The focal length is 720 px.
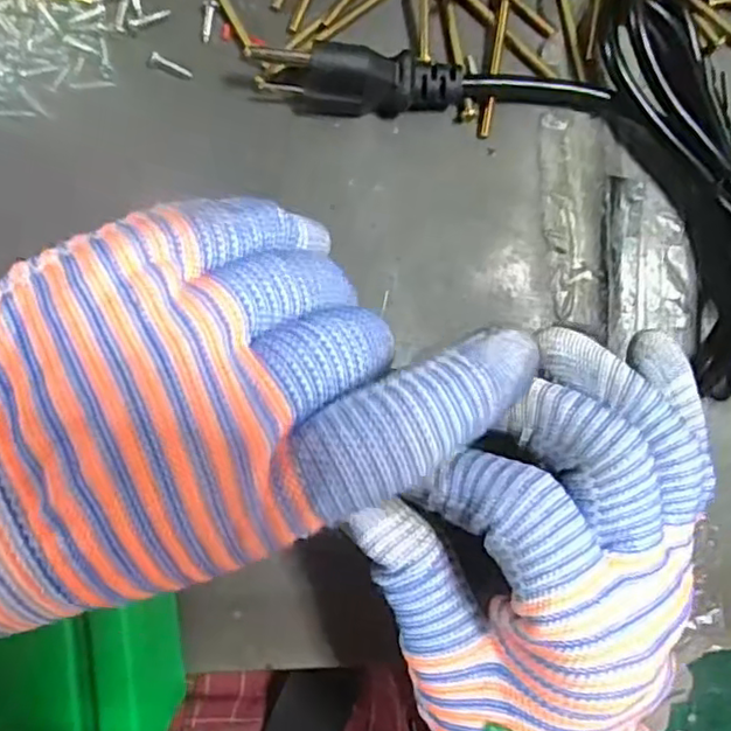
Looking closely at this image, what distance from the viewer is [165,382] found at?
13.6cm

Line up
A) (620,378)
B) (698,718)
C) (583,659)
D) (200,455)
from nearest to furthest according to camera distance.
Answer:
(200,455) → (583,659) → (620,378) → (698,718)

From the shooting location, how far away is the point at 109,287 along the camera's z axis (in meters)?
0.143

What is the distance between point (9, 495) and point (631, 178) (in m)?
0.225

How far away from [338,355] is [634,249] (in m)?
0.151

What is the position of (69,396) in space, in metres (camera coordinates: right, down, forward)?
(-0.055, 0.006, 0.134)

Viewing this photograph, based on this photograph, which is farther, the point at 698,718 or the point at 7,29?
the point at 698,718

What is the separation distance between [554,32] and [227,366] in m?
0.190

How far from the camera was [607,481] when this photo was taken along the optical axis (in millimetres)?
175

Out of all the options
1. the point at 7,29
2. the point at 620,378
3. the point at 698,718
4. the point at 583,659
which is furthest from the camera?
the point at 698,718

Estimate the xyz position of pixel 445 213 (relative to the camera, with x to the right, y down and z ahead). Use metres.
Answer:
(0.029, -0.054, 0.256)

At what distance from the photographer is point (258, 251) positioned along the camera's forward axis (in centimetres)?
16.8

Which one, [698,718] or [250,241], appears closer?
[250,241]

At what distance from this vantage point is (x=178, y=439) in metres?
0.135

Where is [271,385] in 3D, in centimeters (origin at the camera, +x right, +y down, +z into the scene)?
(-1.9, 0.4, 14.5)

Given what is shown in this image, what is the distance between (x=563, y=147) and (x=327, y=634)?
0.634 feet

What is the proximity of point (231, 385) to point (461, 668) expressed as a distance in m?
0.102

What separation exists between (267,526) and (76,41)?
19.0 centimetres

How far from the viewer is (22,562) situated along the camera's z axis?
0.458 feet

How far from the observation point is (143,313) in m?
0.140

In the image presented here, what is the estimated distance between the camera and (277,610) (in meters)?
0.253

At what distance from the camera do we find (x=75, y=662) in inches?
7.64

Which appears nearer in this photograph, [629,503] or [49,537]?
[49,537]
